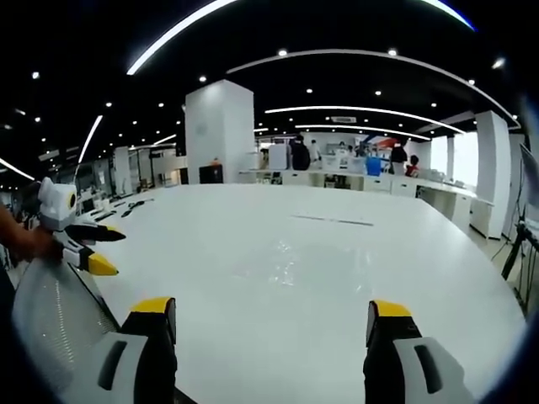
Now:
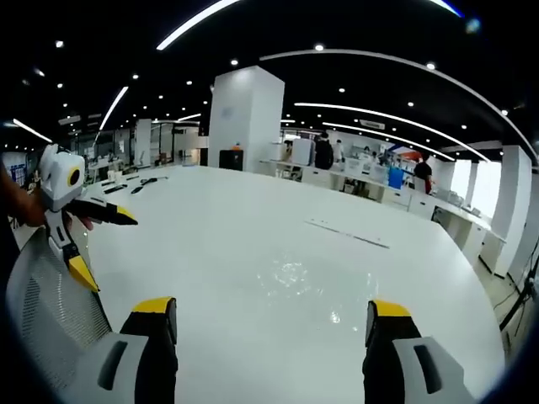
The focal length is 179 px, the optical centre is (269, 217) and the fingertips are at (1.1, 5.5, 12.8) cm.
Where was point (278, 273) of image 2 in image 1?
[272, 265]
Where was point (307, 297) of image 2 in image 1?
[304, 283]
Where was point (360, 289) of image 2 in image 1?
[353, 266]
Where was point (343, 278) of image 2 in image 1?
[335, 258]
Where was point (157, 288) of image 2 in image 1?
[158, 293]
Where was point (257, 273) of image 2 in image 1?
[253, 267]
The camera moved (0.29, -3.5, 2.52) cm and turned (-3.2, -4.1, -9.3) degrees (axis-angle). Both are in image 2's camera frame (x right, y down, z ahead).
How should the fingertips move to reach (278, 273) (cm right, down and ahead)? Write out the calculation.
In image 1: (272, 265)
Lens distortion: too large to triangulate
Depth by eye ~ 33.7 cm
Right of the camera ~ 1.7 cm
Down from the camera ~ 11.1 cm
Offset = (right, down, depth) - fingertips = (1.7, 11.1, 33.7) - (1.1, 5.5, 12.8) = (0.6, 5.6, 20.9) cm
Is that point where the fingertips would close? no
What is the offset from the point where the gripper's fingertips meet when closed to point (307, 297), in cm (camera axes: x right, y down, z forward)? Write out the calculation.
In image 1: (304, 283)
Lens distortion: too large to triangulate
Depth by eye ~ 28.3 cm
Right of the camera ~ 6.6 cm
Down from the camera ~ 13.9 cm
Offset = (right, down, depth) - fingertips = (6.6, 13.9, 28.3) - (1.1, 5.5, 12.8) = (5.5, 8.4, 15.5) cm
Is that point where the fingertips would close? no
